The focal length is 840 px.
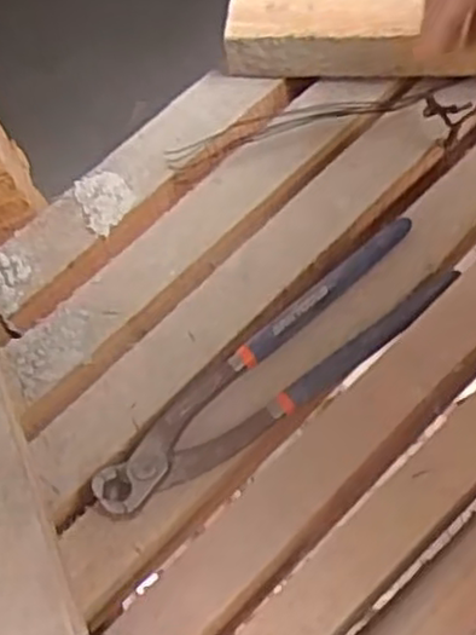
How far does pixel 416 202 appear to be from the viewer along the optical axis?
490mm

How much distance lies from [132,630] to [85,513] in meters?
0.064

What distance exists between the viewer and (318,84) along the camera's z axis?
514 mm

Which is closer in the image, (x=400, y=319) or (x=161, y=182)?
(x=400, y=319)

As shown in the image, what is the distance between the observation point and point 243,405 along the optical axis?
1.438ft

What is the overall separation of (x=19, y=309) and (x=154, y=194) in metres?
0.101

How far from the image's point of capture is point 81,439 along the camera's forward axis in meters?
0.434

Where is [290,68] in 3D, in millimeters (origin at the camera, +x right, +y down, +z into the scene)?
(31, -146, 505)

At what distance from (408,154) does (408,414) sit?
0.166 meters

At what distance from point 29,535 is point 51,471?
5.3 cm

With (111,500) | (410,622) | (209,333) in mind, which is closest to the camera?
(410,622)

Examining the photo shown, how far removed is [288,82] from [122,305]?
171mm

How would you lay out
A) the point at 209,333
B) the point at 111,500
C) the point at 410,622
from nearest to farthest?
the point at 410,622, the point at 111,500, the point at 209,333

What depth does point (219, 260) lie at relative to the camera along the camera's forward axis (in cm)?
48.4

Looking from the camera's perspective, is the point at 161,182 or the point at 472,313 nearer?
the point at 472,313

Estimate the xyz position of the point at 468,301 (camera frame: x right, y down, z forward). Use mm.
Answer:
(120, -8, 435)

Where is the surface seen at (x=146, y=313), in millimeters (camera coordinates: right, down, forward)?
(-50, -2, 468)

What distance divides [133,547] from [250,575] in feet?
0.201

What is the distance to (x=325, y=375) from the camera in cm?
43.6

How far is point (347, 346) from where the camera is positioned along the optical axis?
442 millimetres

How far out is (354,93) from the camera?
518 millimetres

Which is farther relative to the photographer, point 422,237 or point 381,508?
point 422,237

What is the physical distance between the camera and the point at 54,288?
47.8 centimetres
